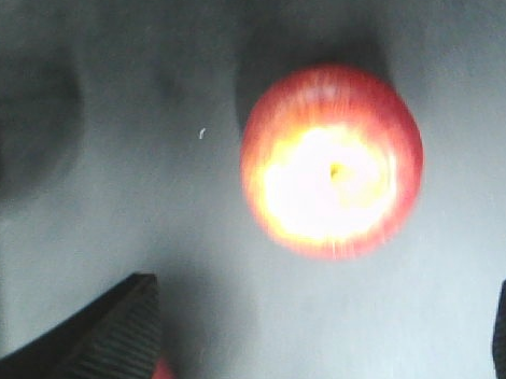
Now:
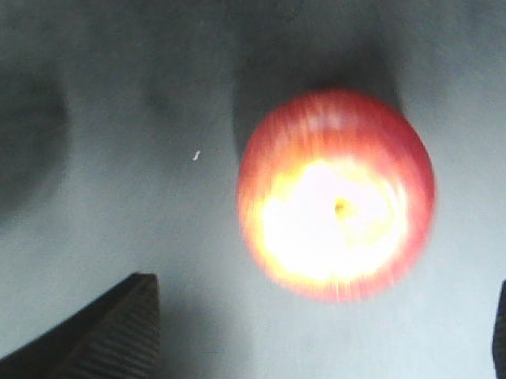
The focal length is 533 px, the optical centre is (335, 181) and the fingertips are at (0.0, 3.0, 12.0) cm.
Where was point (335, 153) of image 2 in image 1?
[330, 120]
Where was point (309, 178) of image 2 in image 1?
[307, 144]
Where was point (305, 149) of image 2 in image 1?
[302, 117]
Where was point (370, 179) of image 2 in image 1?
[363, 144]
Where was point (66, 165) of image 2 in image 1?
[79, 143]
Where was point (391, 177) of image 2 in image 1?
[381, 142]
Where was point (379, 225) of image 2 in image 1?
[371, 187]
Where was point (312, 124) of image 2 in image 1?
[309, 94]
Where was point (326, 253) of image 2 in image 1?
[323, 214]
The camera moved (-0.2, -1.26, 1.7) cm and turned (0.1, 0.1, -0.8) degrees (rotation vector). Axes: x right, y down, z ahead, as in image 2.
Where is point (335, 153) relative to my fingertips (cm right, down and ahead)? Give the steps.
Match in image 1: (330, 120)
Lens distortion: small
Corrected for the turn = (330, 120) rotated by (-0.1, -0.1, 0.8) degrees = (330, 121)
Shift in y = 121 − 153 = -32 px
Pixels from centre = 121 − 181 = -60 px
Depth = (focal length × move down − pixels from centre × move ahead) ÷ shift = (533 × (-1.26) − (-60) × 1.7) ÷ (-32) = (-671.58 − (-102)) ÷ (-32) = -569.58 ÷ (-32) = 17.8 cm
Right of the camera = (x − centre x) × depth ÷ focal length = (335 − 335) × 17.8 ÷ 533 = 0.0 cm
Down from the camera = (y − centre y) × depth ÷ focal length = (153 − 181) × 17.8 ÷ 533 = -0.9 cm
From the fingertips = (right, down, depth) − fingertips = (0.0, -0.9, 17.8) − (0.0, 3.0, 12.0) = (0.0, -3.9, 5.8) cm
Would closing now pinch that exact spot? no
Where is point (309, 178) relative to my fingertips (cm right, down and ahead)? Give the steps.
Match in image 1: (307, 144)
Lens distortion: small
Corrected for the turn = (307, 144) rotated by (-0.1, -0.1, 0.8) degrees = (307, 145)
Shift in y = 145 − 178 = -33 px
Pixels from centre = 145 − 181 = -36 px
Depth = (focal length × move down − pixels from centre × move ahead) ÷ shift = (533 × (-1.26) − (-36) × 1.7) ÷ (-33) = (-671.58 − (-61.2)) ÷ (-33) = -610.38 ÷ (-33) = 18.5 cm
Right of the camera = (x − centre x) × depth ÷ focal length = (309 − 335) × 18.5 ÷ 533 = -0.9 cm
Down from the camera = (y − centre y) × depth ÷ focal length = (178 − 181) × 18.5 ÷ 533 = -0.1 cm
From the fingertips = (right, down, depth) − fingertips = (-0.9, -0.1, 18.5) − (0.0, 3.0, 12.0) = (-0.9, -3.1, 6.5) cm
Would closing now pinch that exact spot? no
